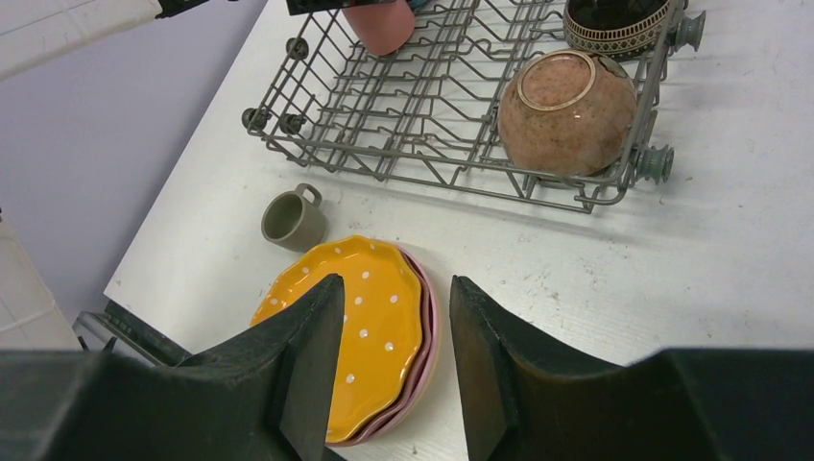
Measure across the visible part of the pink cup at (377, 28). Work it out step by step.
Physical size ~ 8.1 cm
Endpoints: (355, 32), (413, 24)
Size in the image = sqrt((413 - 355)**2 + (32 - 24)**2) = 59 px
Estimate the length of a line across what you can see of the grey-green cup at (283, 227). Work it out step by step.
Physical size ~ 7.4 cm
Endpoints: (265, 237), (318, 209)
Size in the image = sqrt((318 - 265)**2 + (237 - 209)**2) = 60 px
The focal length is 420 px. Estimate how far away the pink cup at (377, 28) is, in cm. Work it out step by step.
Depth = focal length * physical size / size in the image = 420 * 8.1 / 59 = 57.7 cm
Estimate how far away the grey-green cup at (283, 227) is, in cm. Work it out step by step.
Depth = focal length * physical size / size in the image = 420 * 7.4 / 60 = 51.8 cm
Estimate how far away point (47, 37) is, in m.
0.30
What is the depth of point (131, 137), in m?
0.72
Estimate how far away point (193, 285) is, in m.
0.60
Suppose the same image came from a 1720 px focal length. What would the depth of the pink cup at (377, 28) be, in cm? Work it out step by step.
Depth = focal length * physical size / size in the image = 1720 * 8.1 / 59 = 236.1 cm
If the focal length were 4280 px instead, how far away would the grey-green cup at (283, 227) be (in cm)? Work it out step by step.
Depth = focal length * physical size / size in the image = 4280 * 7.4 / 60 = 527.9 cm
